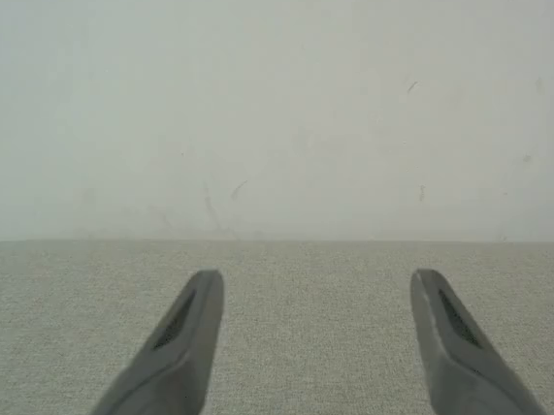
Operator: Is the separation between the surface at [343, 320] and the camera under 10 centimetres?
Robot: Nope.
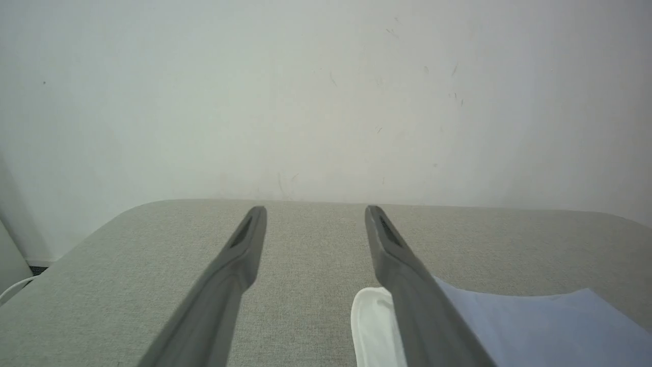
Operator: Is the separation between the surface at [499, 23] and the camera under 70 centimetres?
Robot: Yep.
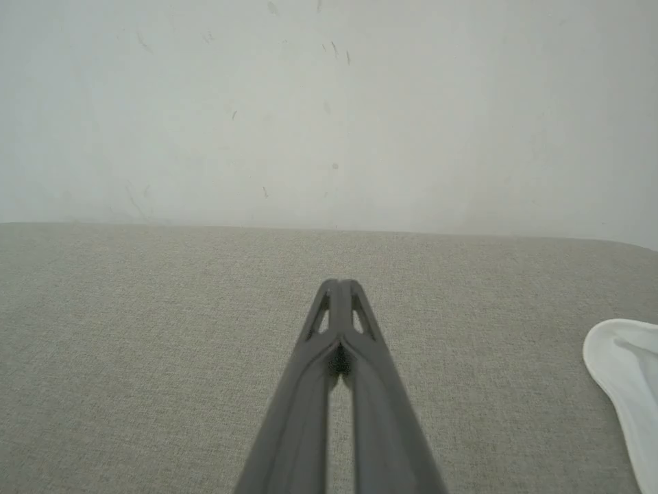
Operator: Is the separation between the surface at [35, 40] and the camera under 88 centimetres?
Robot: Yep.
